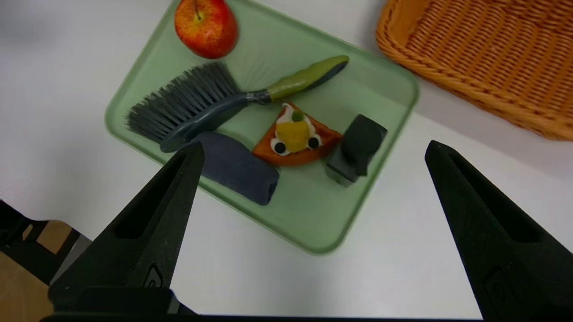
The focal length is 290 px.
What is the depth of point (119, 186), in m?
0.412
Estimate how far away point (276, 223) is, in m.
0.377
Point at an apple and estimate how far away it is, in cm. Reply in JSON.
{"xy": [206, 21], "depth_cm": 36.0}
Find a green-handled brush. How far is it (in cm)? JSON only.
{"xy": [194, 104], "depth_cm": 36.9}
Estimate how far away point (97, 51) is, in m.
0.451
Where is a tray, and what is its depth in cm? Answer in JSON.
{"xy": [311, 210], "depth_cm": 37.5}
